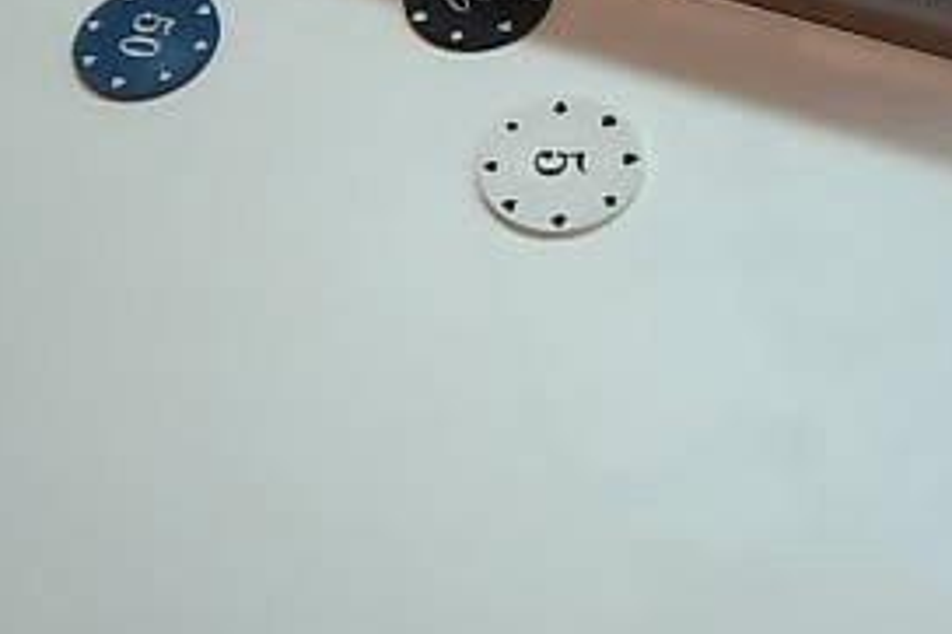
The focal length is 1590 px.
### To tow the blue chip @ [148, 40] toward the nearer side edge of the picture, do you pull it left?
yes

### A bar sliding in from the left side of the image would reach which one last, the blue chip @ [148, 40] or the white chip @ [561, 166]?
the white chip

